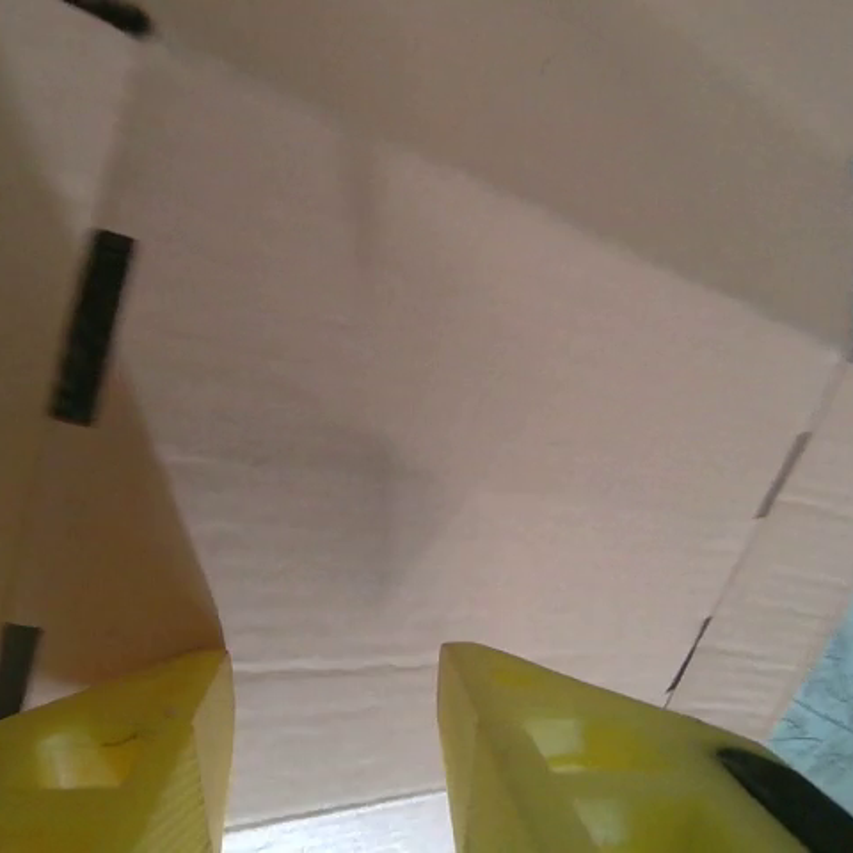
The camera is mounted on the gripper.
Compute the distance along the gripper's forward axis from the finger tips to the cardboard at (461, 393). Answer in a sentence.
That'd be 3.4 cm.
Side offset from my fingertips to the cardboard at (461, 393)? Tell me briefly.
Roughly 2.0 cm to the right for the cardboard at (461, 393).
My hand camera: how far up or down to the cardboard at (461, 393) from my aim? Answer in a sentence.
Go 2.8 cm up.
